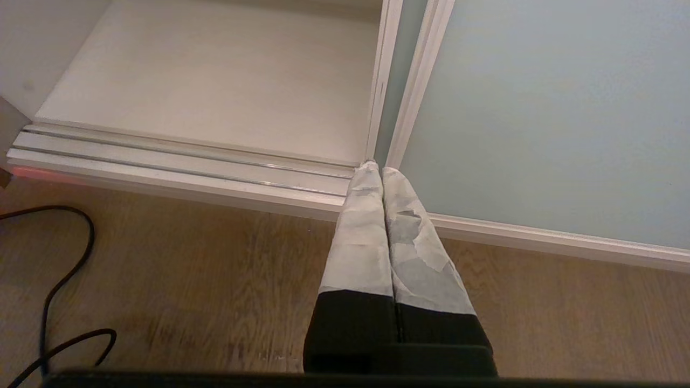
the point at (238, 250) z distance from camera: 0.697m
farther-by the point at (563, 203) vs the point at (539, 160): 0.091m
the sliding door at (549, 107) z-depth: 0.382m
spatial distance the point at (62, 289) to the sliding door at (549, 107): 0.844m
